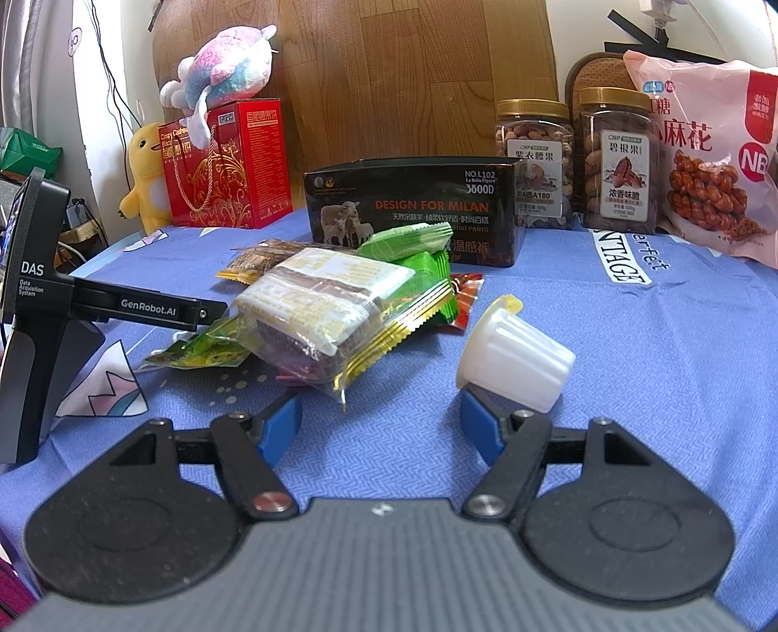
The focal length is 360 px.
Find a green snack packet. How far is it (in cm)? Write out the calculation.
Pixel: (393, 244)
Endpoints: (401, 226), (408, 256)
Size in the image = √((408 - 401)² + (256 - 226)²) = 31 px
Real size ≈ 2.2 cm
Distance = focal length · real size / size in the image = 360 · 2.2 / 31 = 25.5 cm
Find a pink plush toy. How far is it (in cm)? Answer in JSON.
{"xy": [231, 69], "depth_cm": 39.7}
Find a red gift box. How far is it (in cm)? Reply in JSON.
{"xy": [233, 183], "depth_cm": 49.0}
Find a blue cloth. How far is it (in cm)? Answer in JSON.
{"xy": [676, 356], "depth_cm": 15.4}
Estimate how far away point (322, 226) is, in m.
0.362
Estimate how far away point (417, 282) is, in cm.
18.3
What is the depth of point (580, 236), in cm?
33.9
